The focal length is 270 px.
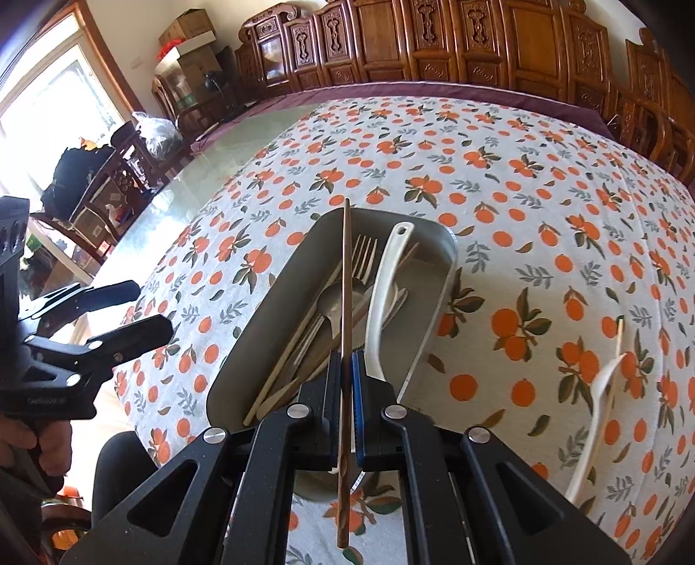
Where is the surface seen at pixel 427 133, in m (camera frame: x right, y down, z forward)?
(0.133, -0.262, 0.369)

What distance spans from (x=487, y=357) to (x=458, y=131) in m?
0.370

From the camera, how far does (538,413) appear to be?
0.143 metres

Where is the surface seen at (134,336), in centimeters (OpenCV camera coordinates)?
(-11.0, 2.2, 10.5)

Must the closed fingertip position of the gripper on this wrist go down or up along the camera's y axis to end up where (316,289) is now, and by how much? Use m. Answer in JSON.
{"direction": "up", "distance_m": 0.040}

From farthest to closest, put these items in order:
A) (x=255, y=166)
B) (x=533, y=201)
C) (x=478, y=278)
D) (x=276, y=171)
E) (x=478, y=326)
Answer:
1. (x=255, y=166)
2. (x=276, y=171)
3. (x=533, y=201)
4. (x=478, y=278)
5. (x=478, y=326)

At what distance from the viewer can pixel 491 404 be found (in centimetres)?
16.0

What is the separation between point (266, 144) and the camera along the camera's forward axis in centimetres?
51.7

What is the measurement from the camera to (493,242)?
0.230m

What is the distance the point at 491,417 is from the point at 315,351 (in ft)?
0.489

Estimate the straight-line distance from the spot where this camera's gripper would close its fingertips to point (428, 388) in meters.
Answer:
0.085

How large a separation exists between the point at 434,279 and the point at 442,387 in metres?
0.093

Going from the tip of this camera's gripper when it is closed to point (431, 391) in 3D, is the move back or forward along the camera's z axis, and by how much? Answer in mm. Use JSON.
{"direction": "forward", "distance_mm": 50}

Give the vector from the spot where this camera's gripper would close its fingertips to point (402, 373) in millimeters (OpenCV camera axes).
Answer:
(41, 24, 63)

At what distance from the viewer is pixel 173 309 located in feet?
1.003

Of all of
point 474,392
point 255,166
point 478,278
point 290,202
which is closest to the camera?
point 474,392

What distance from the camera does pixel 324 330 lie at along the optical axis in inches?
9.01

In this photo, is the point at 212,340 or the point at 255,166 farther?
the point at 255,166

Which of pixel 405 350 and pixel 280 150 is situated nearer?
pixel 405 350

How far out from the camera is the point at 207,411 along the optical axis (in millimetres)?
157

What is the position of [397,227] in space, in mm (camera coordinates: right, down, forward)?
(38, -49, 192)

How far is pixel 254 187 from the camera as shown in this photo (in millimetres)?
409

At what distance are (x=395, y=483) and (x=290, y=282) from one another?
174 millimetres

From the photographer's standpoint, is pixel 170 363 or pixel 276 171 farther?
pixel 276 171

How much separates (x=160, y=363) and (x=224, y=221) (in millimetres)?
234

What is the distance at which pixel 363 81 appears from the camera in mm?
1021

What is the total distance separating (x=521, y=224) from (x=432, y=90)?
893mm
